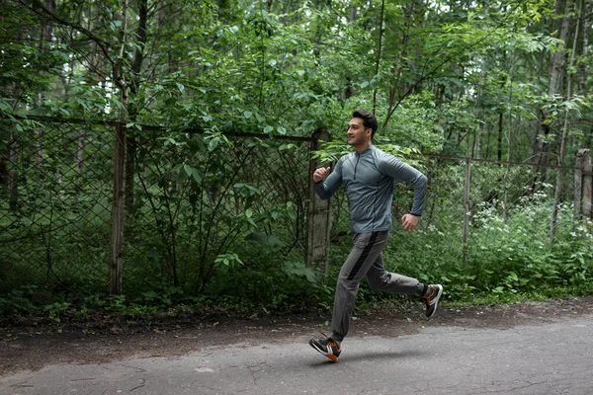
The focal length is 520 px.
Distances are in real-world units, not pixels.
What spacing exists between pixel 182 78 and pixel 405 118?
3.22 meters

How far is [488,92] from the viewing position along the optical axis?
755 cm

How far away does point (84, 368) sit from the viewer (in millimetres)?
3977

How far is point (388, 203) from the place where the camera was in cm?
462

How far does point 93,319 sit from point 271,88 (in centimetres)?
316

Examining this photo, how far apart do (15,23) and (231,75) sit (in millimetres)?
2522

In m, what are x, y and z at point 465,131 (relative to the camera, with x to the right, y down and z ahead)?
(4.28, -1.66, 13.03)

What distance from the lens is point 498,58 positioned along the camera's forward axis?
17531 millimetres

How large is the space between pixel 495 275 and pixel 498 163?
1669 millimetres

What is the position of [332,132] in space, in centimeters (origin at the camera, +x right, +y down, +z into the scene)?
(45, -80, 639)

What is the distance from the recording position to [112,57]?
6.22m

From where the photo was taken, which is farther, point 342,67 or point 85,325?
point 342,67

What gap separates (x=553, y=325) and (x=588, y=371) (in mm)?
1752

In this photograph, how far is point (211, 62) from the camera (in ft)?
19.6

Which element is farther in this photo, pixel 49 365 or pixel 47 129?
pixel 47 129

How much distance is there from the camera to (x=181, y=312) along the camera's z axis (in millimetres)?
5535

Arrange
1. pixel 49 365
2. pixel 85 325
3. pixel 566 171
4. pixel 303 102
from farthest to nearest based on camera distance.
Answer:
pixel 566 171
pixel 303 102
pixel 85 325
pixel 49 365

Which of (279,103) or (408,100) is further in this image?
(408,100)

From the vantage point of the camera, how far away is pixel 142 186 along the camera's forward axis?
559 centimetres

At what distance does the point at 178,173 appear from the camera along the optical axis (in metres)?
5.33

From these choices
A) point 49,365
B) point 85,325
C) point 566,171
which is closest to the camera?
point 49,365

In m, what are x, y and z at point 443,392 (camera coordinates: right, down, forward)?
(1.05, 1.40, 3.70)

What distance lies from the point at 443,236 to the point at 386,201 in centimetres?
315
